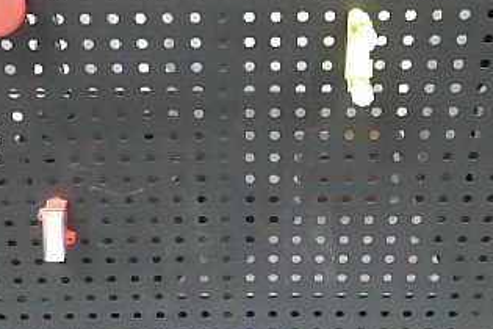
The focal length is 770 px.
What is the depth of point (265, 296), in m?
0.54
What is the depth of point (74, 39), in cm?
45.1
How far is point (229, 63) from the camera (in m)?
0.46
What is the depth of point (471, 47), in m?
0.46
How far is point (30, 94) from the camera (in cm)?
46.7
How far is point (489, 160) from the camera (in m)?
0.49
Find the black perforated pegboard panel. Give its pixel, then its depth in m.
(111, 80), 0.464 m
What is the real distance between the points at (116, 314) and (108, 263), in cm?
4.3
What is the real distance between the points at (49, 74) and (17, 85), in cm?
2.1
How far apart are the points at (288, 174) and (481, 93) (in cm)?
13.0
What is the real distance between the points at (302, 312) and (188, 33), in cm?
22.0
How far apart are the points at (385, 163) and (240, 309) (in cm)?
15.0
